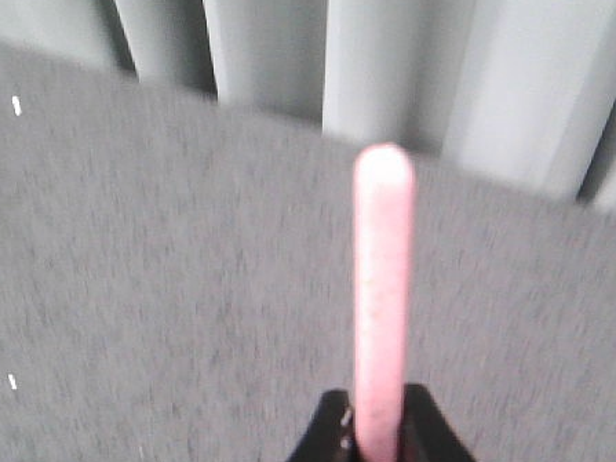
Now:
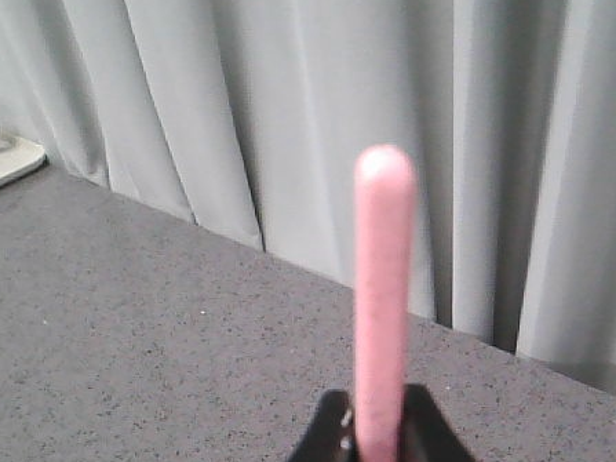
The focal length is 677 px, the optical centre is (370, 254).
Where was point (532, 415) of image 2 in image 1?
[221, 162]
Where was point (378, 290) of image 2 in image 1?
moved
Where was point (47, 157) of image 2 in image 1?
out of view
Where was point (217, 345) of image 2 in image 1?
out of view
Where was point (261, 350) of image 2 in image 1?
out of view
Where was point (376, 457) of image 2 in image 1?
moved
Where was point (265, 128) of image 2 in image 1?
out of view
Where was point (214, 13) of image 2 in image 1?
out of view
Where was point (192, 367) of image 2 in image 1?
out of view
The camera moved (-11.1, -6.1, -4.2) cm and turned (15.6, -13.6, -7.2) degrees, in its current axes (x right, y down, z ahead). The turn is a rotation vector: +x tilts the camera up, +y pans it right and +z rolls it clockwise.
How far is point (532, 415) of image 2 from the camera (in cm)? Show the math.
In image 1: (221, 162)
Lens distortion: small
Corrected for the turn = (221, 162) rotated by (-15.6, 13.6, 7.2) degrees = (386, 340)
Parallax in x = 386 - 532 = -146 px
Pixels from centre = 386 - 370 = 16 px
Depth = (focal length · move right - pixels from centre · move ahead) / parallax = (677 · (-11.1) - 16 · (-4.2)) / (-146) = (-7514.7 - (-67.2)) / (-146) = -7447.5 / (-146) = 51.0 cm
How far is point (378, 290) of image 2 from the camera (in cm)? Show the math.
In image 1: it moved, so can't triangulate
Depth by eye ≈ 8.8 cm
